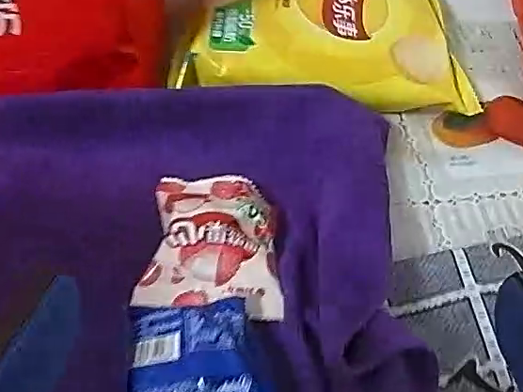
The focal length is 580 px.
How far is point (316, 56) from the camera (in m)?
0.349
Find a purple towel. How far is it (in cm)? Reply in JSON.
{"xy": [18, 184], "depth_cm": 31.1}
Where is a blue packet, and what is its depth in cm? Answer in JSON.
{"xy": [195, 354], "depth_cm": 22.0}
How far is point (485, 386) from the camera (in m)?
0.225
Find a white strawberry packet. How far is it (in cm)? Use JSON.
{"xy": [216, 248], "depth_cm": 26.1}
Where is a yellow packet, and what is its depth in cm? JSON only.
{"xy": [372, 40], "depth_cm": 36.1}
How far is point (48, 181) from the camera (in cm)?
31.2
